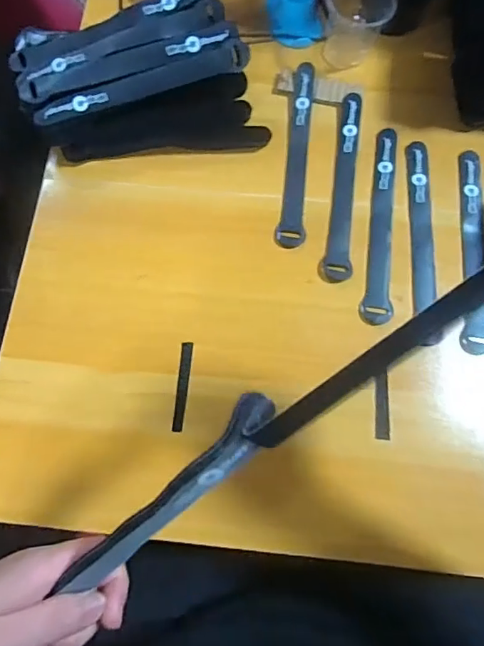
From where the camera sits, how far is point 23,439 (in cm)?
38.8

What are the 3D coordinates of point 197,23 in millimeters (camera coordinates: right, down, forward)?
(-42, -284, 440)

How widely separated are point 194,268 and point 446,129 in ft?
1.002

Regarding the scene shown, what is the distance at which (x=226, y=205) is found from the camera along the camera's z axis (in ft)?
1.500

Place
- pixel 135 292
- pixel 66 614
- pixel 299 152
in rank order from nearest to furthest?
1. pixel 66 614
2. pixel 135 292
3. pixel 299 152

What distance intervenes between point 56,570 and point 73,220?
282mm

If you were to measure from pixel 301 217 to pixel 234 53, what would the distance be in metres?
0.163

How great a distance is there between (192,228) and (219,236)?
27mm

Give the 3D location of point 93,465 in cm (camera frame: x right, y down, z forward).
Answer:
(-11.7, 11.0, 38.9)

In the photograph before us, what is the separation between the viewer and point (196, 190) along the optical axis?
18.03 inches

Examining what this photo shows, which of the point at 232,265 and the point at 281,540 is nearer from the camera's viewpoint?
the point at 281,540

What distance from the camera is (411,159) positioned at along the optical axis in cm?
48.6

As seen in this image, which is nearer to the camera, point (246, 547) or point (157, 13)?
point (246, 547)

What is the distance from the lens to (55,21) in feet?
2.227

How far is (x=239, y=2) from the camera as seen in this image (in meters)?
0.556

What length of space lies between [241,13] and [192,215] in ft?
0.938

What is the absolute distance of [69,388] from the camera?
0.405 m

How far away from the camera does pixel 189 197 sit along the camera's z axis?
456 mm

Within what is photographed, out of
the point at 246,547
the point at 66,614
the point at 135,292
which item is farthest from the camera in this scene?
the point at 135,292

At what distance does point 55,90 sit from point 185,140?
131 millimetres

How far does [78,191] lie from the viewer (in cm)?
43.7

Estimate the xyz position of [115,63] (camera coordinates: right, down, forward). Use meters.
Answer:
(-0.117, -0.241, 0.428)

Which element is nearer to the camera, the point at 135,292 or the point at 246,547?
the point at 246,547
